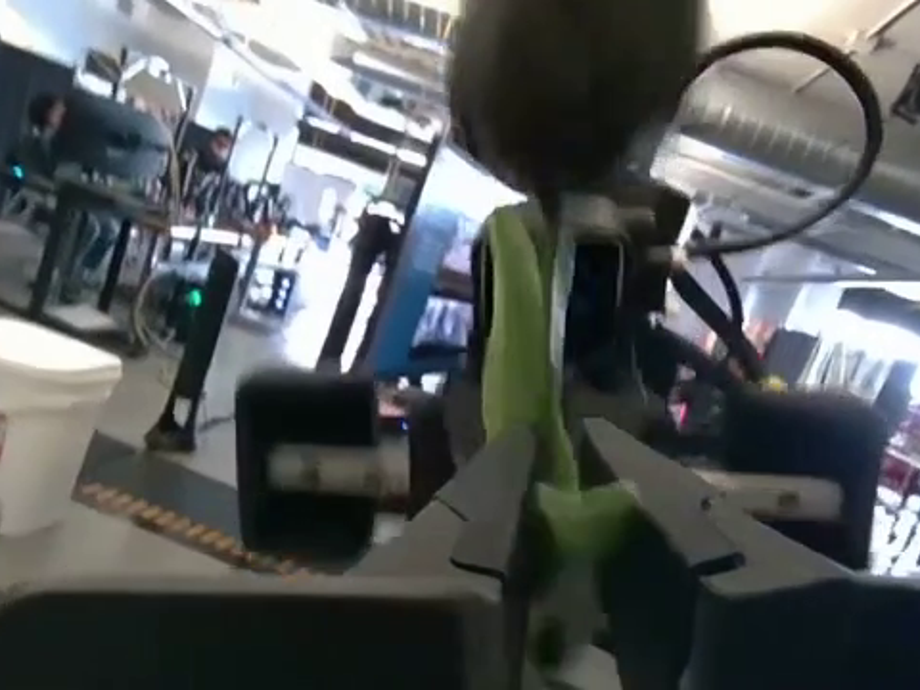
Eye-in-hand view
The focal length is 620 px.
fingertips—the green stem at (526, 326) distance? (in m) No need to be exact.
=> About 0.03 meters straight-line.
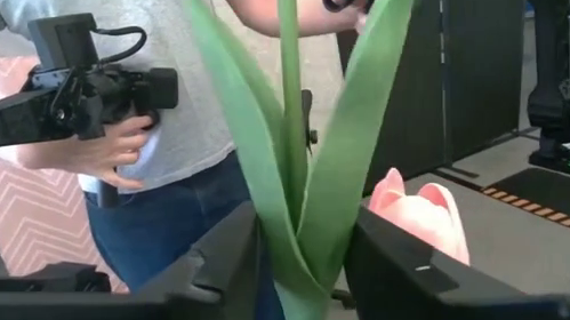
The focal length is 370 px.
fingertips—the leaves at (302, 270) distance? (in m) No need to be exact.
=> About 0.02 meters straight-line.
